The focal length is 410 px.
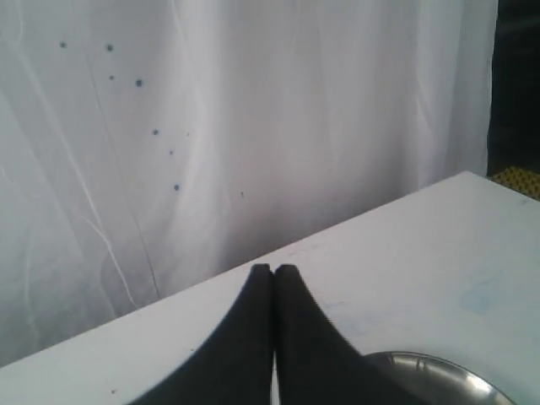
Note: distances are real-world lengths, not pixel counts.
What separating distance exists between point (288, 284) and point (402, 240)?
28.70 inches

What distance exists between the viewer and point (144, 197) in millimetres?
696

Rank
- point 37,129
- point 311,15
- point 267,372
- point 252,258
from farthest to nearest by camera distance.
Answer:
point 252,258
point 311,15
point 37,129
point 267,372

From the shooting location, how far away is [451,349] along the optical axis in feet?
1.83

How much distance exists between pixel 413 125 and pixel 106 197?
646 millimetres

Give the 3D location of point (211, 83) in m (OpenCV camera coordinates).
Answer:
(-0.093, -0.162, 0.673)

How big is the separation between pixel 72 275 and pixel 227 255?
275 mm

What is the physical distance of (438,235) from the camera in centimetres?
78.4

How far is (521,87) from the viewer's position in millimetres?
1071

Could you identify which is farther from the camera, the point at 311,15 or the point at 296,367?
the point at 311,15

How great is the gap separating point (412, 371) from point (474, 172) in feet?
2.31

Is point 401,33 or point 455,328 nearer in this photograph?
point 455,328

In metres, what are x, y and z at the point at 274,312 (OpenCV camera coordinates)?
(0.001, 0.028, 0.091)

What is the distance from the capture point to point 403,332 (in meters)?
0.59

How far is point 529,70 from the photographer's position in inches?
41.76

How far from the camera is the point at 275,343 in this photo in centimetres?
9.5

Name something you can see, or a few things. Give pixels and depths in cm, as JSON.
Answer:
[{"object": "pale desk", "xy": [421, 245], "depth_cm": 76.1}]

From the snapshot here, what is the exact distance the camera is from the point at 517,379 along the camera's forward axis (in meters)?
0.51
